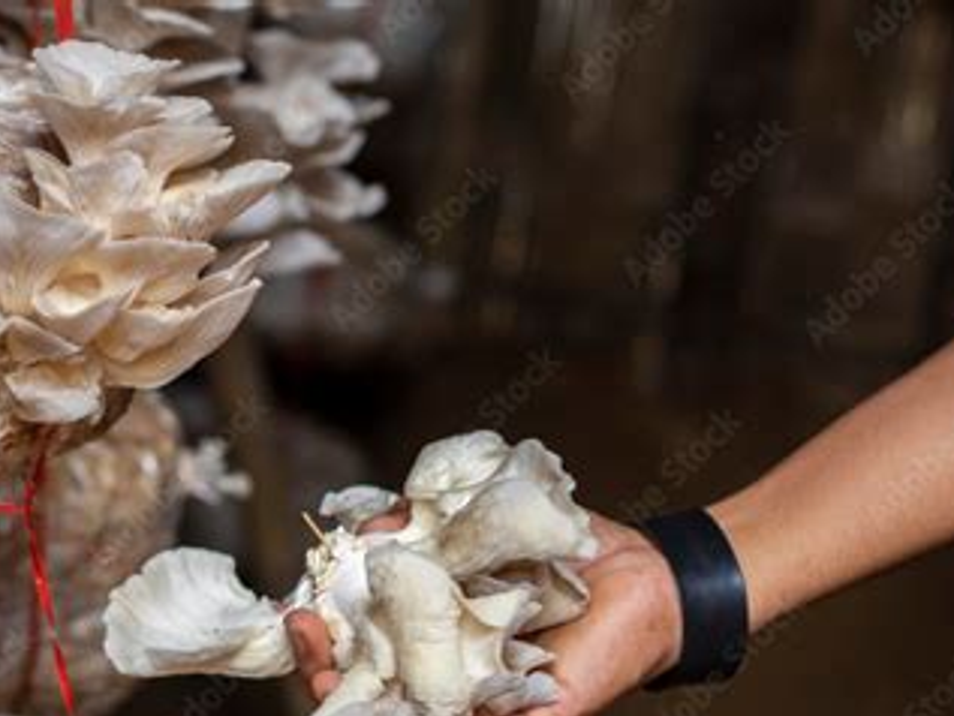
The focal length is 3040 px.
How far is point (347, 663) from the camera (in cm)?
100.2
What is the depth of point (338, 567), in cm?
102.1
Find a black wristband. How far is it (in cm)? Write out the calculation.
Position in the image: (702, 597)
Edge pixels: (690, 509), (714, 681)
Apparent size = sqrt((714 - 690)**2 + (681 - 509)**2) = 174 px
Actual size ~ 6.2 cm
Depth = focal length * actual size / apparent size = 3040 * 6.2 / 174 = 108.3 cm
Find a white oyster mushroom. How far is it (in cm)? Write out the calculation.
Position in the image: (395, 597)
Edge pixels: (112, 657), (594, 549)
Apparent size = sqrt((594 - 112)**2 + (657 - 549)**2) = 494 px
Actual size ~ 16.1 cm
Depth = focal length * actual size / apparent size = 3040 * 16.1 / 494 = 99.1 cm
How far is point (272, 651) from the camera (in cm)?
101.3
